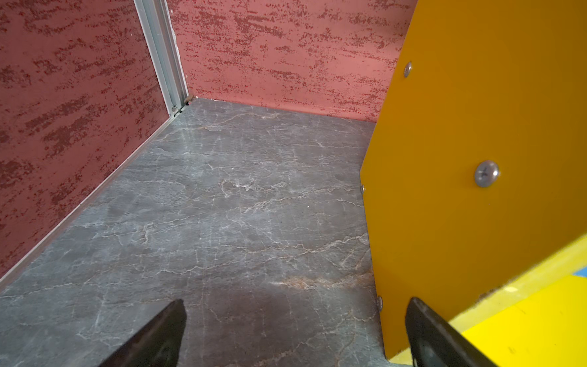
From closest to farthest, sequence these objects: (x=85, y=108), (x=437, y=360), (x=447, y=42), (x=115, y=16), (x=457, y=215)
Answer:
(x=437, y=360) → (x=457, y=215) → (x=447, y=42) → (x=85, y=108) → (x=115, y=16)

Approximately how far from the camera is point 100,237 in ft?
0.70

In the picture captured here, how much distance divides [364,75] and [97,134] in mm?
418

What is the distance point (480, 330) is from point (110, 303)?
0.29 m

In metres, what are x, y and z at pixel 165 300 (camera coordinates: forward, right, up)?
(0.180, -0.104, -0.088)

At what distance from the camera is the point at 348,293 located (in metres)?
0.19

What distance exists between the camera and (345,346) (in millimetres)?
167

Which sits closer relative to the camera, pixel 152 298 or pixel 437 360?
pixel 437 360

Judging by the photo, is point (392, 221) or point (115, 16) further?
point (115, 16)

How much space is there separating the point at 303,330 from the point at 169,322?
0.12 m

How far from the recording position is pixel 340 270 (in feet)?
0.68

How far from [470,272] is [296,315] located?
129mm

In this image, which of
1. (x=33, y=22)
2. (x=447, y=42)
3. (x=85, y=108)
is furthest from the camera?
(x=85, y=108)

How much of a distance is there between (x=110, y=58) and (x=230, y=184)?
246mm

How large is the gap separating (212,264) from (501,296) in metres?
0.20

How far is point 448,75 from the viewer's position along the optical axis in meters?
0.13

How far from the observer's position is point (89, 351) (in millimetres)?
155

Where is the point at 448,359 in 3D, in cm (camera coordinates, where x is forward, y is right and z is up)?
(7.0, 4.9, -5.2)

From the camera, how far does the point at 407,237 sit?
0.499 ft

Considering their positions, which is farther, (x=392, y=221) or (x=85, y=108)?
(x=85, y=108)

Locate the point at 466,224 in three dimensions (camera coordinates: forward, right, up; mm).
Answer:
(101, 79, -17)

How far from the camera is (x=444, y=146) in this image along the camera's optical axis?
0.405 feet

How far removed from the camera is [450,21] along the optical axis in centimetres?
13.4
